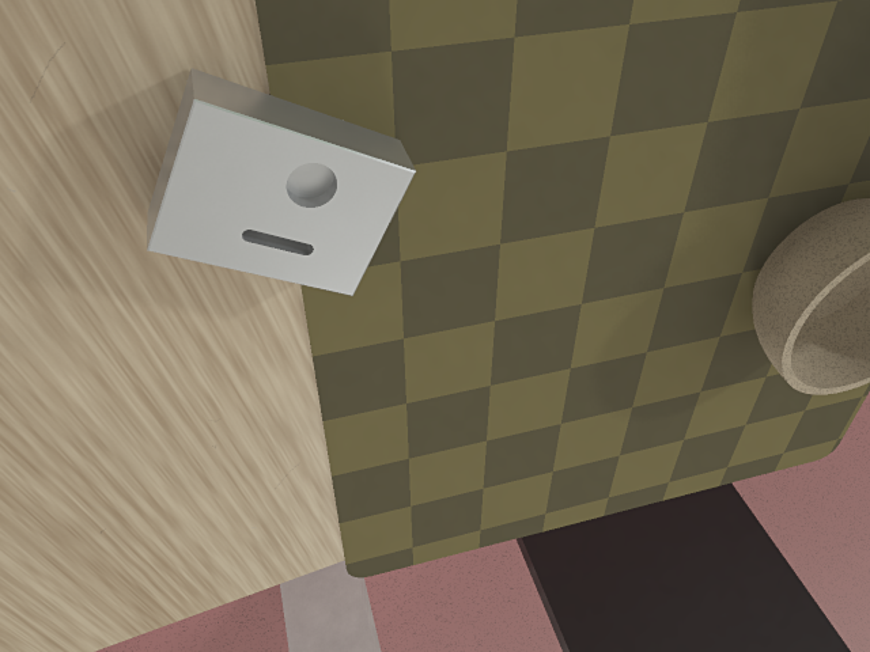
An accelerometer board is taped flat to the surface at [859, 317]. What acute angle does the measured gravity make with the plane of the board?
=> 24°
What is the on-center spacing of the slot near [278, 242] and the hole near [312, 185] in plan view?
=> 2.2cm
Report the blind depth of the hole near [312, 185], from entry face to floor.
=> 0.6cm
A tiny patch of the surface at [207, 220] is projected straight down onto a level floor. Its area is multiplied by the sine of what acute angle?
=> 90°
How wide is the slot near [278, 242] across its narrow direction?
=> 0.4cm
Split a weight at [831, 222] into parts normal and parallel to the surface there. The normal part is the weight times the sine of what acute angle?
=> 21°
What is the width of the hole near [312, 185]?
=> 1.5cm
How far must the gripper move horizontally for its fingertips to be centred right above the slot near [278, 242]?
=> 5.0cm
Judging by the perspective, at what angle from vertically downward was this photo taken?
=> 44°
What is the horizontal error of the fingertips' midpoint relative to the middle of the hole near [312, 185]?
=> 3.2cm
